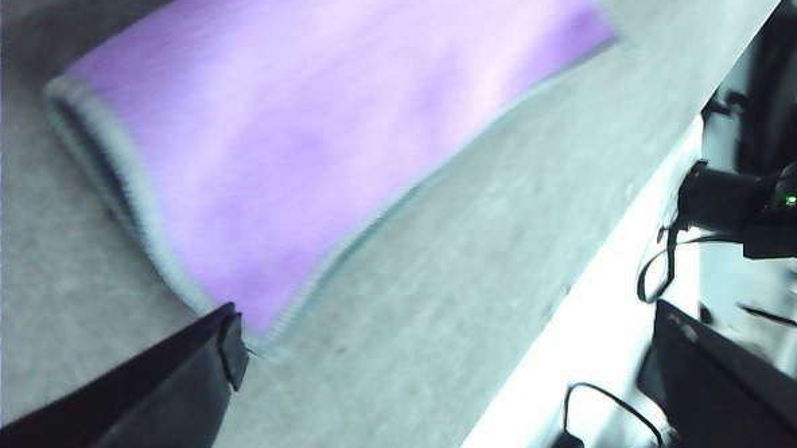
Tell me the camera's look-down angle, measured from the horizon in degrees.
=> 38°.
